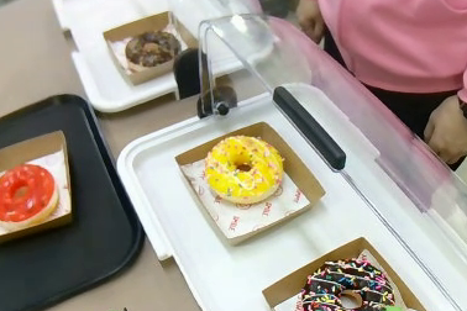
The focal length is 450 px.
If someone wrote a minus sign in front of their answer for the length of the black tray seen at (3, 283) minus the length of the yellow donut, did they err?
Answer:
Yes.
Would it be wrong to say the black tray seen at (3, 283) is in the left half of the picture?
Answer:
No.
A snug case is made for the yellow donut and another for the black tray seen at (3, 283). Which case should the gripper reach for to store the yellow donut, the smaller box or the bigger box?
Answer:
The smaller box.
